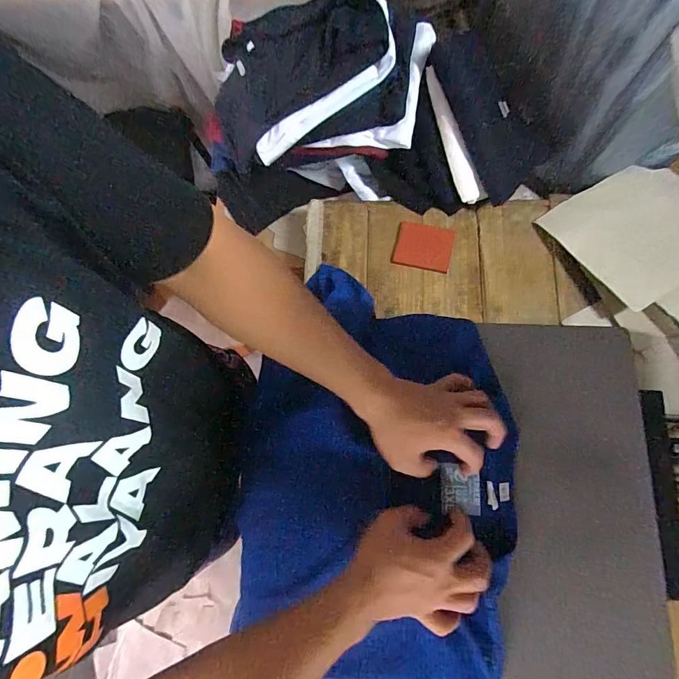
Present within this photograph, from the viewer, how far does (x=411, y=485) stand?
1.419ft

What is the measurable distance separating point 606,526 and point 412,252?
0.461 meters

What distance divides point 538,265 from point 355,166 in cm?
36.0

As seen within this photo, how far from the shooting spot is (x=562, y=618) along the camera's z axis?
1.285 ft

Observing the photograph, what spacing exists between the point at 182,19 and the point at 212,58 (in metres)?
0.081

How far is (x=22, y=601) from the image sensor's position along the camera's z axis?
194mm

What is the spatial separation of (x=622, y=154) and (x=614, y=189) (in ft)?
0.172

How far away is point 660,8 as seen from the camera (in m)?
0.467

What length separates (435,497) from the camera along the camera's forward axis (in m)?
0.426

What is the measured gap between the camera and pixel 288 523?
1.432 feet

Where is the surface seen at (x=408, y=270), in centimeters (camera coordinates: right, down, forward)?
(11.8, -11.5, 64.7)

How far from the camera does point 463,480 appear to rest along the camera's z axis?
1.389 feet

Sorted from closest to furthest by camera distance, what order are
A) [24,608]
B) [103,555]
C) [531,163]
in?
[24,608]
[103,555]
[531,163]

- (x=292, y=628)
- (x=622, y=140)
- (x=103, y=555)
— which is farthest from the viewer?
(x=622, y=140)

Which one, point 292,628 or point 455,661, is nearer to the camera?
point 292,628

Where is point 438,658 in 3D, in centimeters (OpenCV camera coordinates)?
(10.5, 33.0, 38.9)

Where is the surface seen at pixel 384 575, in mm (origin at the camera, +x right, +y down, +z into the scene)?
(42, 207, 336)

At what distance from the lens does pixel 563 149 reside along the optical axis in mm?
669

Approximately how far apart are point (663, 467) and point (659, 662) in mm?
214

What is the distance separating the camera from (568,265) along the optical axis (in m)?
0.600

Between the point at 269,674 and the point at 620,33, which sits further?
the point at 620,33

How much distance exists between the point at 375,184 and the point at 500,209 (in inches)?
8.84

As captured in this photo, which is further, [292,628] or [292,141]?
[292,141]
